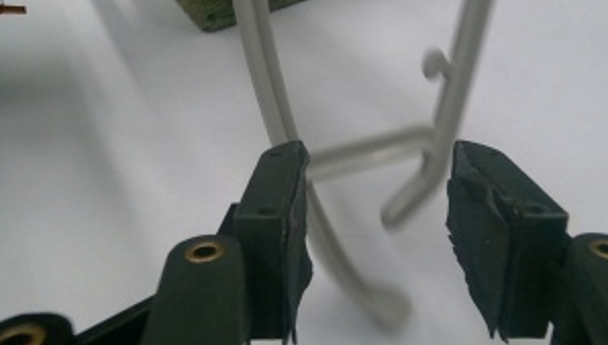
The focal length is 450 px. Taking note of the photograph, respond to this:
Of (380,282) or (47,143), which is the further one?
(47,143)

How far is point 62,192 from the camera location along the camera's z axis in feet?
0.783

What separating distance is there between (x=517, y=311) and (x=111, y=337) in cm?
6.5

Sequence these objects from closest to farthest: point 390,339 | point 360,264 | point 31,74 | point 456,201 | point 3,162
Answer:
point 456,201
point 390,339
point 360,264
point 3,162
point 31,74

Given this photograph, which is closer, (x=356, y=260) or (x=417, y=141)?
(x=356, y=260)

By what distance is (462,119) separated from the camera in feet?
0.798

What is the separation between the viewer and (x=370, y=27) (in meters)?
0.314

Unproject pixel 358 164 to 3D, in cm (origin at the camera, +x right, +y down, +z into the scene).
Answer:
(2.9, -0.4, 22.9)

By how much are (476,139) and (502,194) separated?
0.168m

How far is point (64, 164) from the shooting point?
252 millimetres

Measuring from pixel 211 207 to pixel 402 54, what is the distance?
0.161 meters

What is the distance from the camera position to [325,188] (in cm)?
22.2

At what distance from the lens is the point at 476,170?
0.282 feet

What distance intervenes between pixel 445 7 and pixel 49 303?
30.8cm

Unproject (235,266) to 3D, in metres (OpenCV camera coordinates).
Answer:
(-0.010, 0.014, 0.068)

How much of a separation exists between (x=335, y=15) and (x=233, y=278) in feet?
0.977

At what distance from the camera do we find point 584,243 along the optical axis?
0.066 metres

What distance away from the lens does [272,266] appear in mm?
75

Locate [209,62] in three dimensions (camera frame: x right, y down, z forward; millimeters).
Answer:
(-63, -75, 303)

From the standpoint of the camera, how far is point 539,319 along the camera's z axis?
0.246 feet

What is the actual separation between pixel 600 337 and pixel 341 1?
12.96 inches

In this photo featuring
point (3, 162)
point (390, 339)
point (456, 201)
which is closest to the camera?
point (456, 201)

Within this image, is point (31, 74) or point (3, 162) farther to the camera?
point (31, 74)
